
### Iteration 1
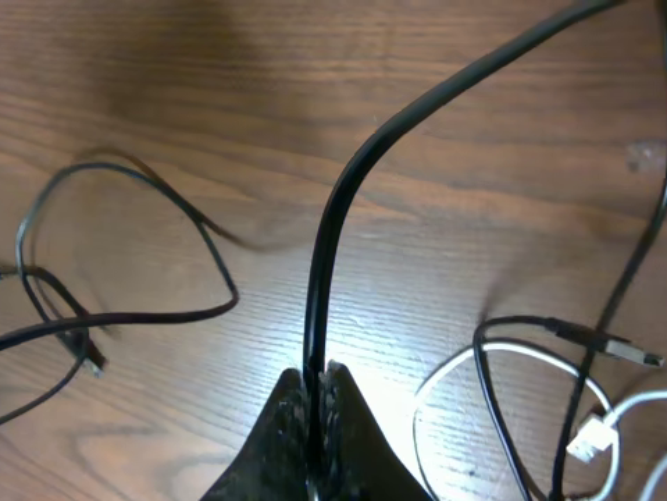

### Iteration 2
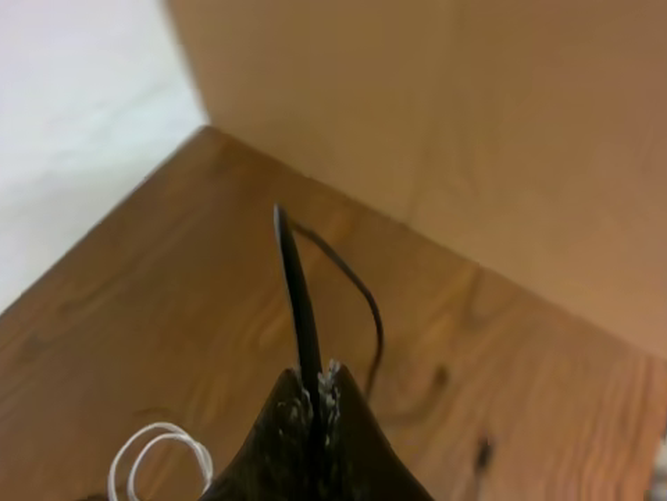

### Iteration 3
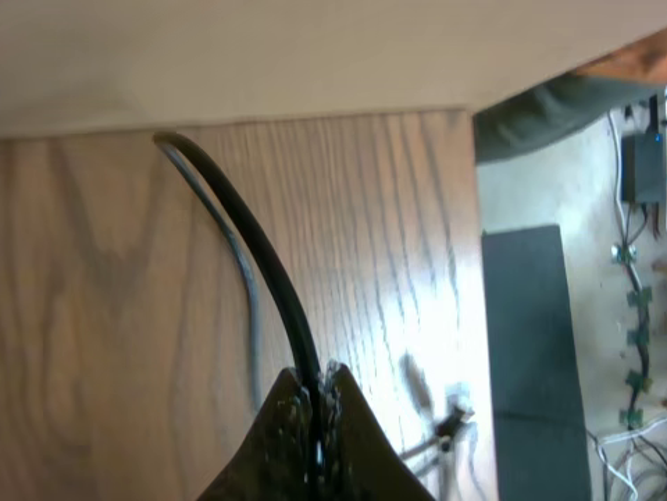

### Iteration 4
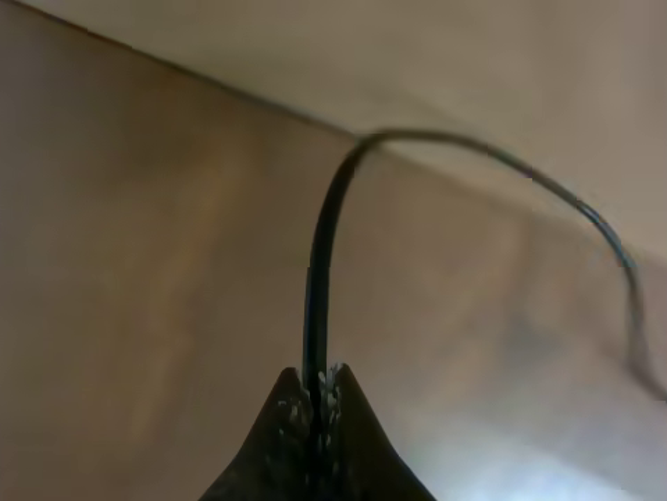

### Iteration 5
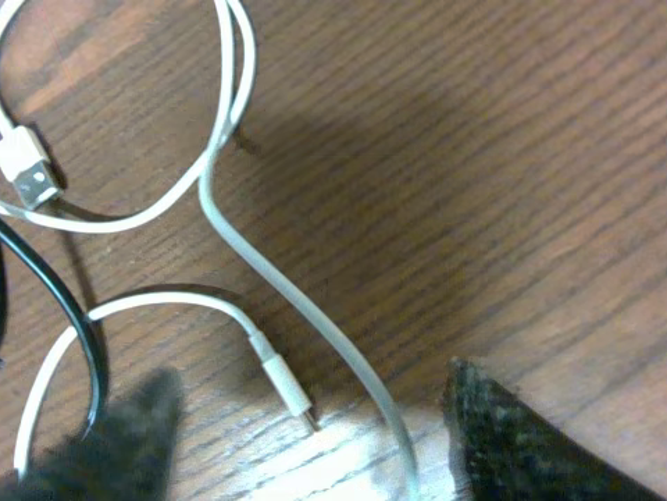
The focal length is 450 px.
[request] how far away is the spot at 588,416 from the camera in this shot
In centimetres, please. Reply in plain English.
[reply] 11.9 centimetres from the camera.
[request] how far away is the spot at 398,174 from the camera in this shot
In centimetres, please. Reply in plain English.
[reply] Approximately 12.9 centimetres.
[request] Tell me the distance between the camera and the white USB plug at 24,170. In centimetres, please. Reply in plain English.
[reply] Its depth is about 14.1 centimetres.
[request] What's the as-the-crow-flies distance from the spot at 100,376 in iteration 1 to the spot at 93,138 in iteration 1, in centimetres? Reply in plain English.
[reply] approx 18.6 centimetres
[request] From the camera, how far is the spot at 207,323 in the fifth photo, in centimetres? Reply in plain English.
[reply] Maybe 13.3 centimetres.
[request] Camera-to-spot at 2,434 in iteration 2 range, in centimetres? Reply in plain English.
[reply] It's roughly 54.2 centimetres from the lens.
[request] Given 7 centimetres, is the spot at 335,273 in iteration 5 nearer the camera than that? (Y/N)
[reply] N
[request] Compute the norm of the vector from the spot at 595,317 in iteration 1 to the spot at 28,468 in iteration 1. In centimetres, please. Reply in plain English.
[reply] It comes to 46.3 centimetres.
